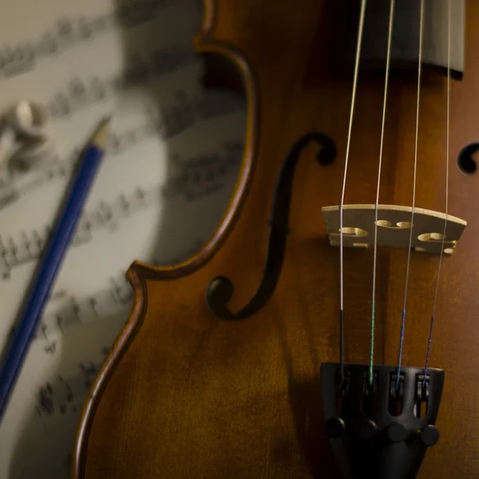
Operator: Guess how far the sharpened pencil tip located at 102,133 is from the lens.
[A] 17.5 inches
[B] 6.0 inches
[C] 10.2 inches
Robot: [C] 10.2 inches
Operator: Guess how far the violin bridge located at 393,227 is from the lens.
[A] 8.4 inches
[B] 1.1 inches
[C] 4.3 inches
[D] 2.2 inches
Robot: [A] 8.4 inches
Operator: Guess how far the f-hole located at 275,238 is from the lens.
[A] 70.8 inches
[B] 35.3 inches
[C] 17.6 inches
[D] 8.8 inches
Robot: [D] 8.8 inches
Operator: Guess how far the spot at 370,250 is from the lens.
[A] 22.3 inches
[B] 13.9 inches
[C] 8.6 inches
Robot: [C] 8.6 inches
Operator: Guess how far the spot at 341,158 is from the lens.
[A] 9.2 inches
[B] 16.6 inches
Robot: [A] 9.2 inches
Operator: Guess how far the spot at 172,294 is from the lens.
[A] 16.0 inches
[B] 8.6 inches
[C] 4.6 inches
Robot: [B] 8.6 inches
